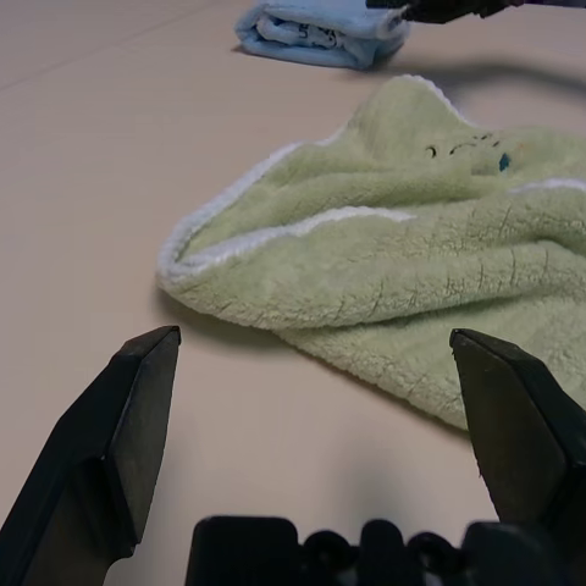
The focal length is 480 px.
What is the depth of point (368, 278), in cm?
19.7
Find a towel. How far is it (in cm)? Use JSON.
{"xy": [333, 33], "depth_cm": 44.9}
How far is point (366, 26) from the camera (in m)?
0.428
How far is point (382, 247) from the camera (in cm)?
24.1
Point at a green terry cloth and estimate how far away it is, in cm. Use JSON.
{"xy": [387, 235], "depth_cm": 24.7}
